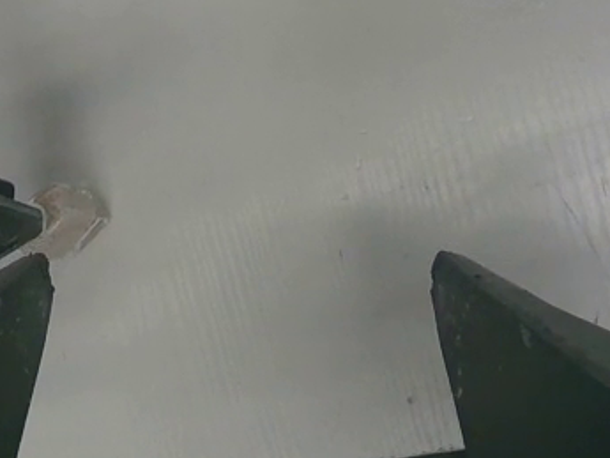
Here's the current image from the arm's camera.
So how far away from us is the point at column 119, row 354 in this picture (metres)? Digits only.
0.337
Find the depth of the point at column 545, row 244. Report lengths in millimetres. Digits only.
281
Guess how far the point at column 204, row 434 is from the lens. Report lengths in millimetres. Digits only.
325
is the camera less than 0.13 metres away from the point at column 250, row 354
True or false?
False
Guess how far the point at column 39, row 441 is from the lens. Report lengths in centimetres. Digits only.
35.2
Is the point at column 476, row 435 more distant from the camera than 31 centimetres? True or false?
False
